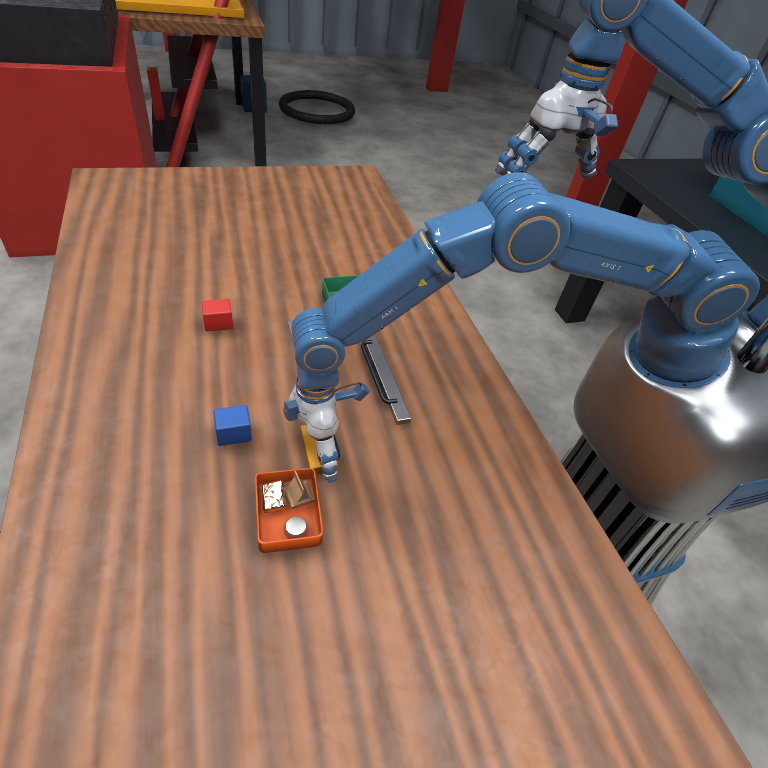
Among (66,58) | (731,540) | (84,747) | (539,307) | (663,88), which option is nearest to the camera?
(84,747)

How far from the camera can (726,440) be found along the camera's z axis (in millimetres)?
830

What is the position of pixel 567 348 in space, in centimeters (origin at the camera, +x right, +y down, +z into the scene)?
(91.5, -17.7, 264.6)

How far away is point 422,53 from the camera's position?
19.442ft

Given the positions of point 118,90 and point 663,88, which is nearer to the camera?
point 118,90

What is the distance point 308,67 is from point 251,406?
532.5 cm

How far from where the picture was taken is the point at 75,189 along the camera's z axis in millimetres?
1510

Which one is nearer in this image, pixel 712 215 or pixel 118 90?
pixel 712 215

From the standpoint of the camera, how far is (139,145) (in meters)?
2.424

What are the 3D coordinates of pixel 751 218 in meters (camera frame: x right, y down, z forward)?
(1.391, -0.626, 2.009)

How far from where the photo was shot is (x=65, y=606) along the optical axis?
2.422ft

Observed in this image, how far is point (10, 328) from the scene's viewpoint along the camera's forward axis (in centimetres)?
227.7

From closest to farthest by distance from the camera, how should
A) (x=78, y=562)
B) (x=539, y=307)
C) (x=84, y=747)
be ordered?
(x=84, y=747), (x=78, y=562), (x=539, y=307)

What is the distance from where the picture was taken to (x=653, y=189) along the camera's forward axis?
2.143 meters

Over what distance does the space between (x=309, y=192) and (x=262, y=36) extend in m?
1.994

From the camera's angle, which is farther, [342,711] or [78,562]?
[78,562]

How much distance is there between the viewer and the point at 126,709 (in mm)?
663

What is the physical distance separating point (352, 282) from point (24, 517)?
0.627 metres

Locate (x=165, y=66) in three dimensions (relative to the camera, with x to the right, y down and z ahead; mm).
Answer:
(-1971, -2864, 4789)

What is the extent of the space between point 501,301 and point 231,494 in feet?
7.382

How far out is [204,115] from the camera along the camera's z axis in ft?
13.529

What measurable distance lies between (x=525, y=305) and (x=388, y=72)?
3888 mm

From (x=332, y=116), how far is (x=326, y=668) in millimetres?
4291
